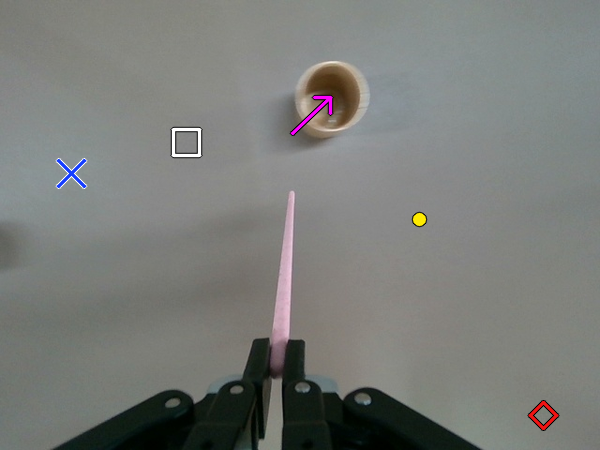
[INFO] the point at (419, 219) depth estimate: 0.588 m
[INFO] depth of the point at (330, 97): 0.537 m
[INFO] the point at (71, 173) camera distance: 0.559 m
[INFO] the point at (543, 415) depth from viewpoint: 0.666 m
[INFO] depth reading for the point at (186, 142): 0.555 m
